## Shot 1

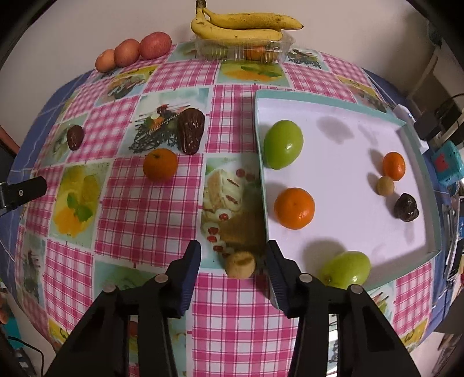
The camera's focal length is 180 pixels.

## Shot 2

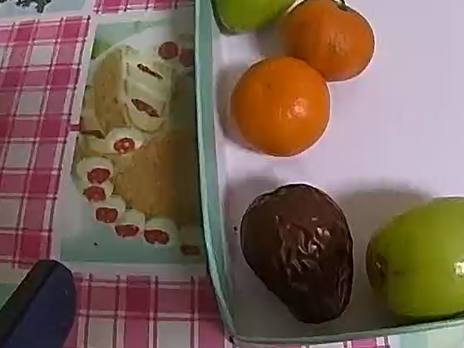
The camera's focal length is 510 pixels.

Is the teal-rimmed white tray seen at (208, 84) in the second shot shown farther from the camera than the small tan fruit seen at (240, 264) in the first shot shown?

Yes

